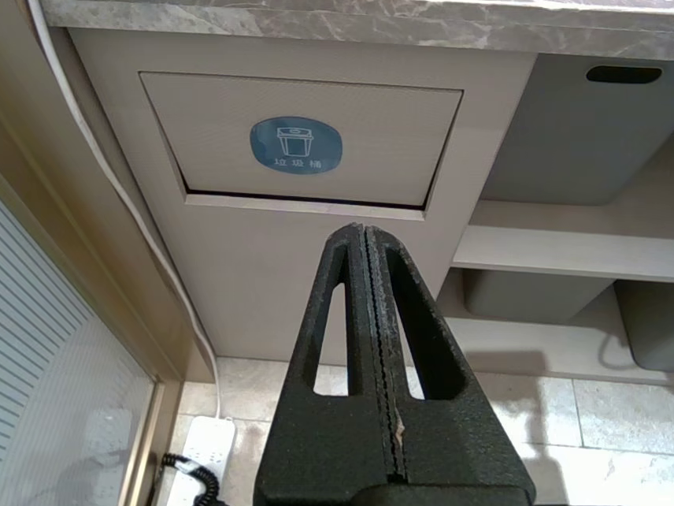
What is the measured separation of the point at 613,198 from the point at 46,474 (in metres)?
0.880

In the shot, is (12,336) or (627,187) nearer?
(12,336)

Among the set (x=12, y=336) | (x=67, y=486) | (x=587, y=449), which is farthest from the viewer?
(x=587, y=449)

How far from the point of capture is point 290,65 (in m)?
0.462

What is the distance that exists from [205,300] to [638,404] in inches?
36.23

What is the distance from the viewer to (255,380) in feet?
3.681

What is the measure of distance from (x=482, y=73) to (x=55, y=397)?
614 millimetres

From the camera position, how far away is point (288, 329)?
98.9 centimetres

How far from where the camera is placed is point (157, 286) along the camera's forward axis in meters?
0.777

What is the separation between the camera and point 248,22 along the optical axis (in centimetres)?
39.0

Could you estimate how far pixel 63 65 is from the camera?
441 mm

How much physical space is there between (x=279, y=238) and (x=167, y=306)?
0.253 m

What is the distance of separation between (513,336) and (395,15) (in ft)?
2.992

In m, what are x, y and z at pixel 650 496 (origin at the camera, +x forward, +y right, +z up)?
(1.030, 0.616, -0.479)

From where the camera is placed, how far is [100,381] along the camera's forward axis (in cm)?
76.0

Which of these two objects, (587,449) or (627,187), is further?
(587,449)

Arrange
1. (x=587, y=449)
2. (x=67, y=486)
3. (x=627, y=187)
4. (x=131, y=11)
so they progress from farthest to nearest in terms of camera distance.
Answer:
(x=587, y=449), (x=627, y=187), (x=67, y=486), (x=131, y=11)

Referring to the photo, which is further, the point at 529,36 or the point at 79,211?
the point at 79,211

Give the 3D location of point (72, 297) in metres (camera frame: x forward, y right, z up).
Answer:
(0.647, -0.338, -0.057)

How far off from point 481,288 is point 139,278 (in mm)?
659

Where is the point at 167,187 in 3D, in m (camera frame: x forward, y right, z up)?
(0.627, -0.208, 0.080)

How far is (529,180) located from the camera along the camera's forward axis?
76.2 cm

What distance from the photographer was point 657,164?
0.860 meters
